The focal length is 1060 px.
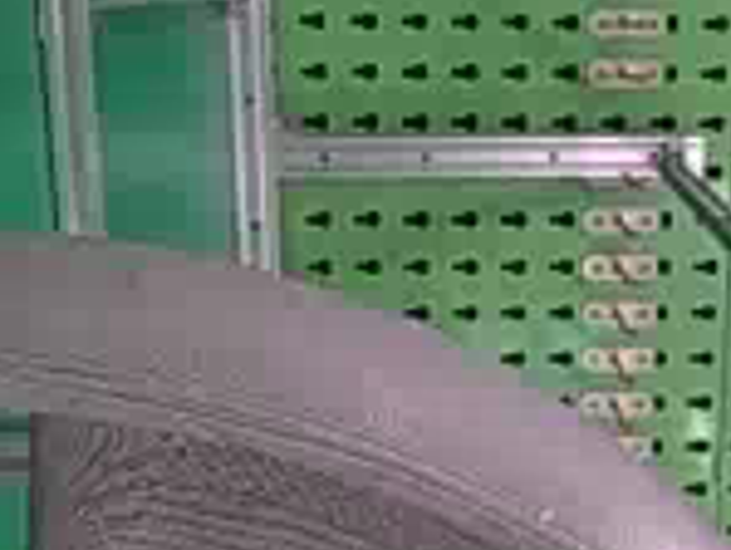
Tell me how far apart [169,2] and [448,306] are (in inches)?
17.16

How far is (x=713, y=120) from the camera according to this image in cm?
102.9

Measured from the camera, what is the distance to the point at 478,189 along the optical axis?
107.4 cm

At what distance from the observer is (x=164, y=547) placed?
0.15 m

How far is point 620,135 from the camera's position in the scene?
40.84 inches

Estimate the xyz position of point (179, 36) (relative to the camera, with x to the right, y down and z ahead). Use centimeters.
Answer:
(-14.9, -19.6, 88.2)

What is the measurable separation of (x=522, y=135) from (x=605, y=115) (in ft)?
0.28

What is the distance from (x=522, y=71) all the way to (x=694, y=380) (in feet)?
1.24

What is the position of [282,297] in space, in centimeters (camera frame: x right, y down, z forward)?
(-0.9, 0.2, 12.0)

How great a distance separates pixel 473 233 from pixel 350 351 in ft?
3.21

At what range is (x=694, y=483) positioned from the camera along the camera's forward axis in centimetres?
115.2

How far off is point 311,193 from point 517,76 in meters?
0.24

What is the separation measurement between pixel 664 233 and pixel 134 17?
570mm

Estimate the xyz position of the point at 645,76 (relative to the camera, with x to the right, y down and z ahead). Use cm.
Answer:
(28.1, -19.9, 102.4)

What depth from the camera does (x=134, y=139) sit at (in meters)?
0.79

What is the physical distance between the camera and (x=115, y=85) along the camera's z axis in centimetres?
74.9

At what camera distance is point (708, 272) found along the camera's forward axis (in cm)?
107.0

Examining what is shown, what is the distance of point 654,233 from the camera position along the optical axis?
106.5cm
